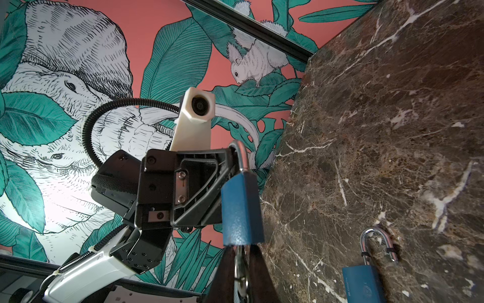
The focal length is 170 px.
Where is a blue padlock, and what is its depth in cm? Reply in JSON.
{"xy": [242, 228], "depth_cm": 8.5}
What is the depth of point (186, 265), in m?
0.704
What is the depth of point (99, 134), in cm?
58.7
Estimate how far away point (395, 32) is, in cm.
29.4
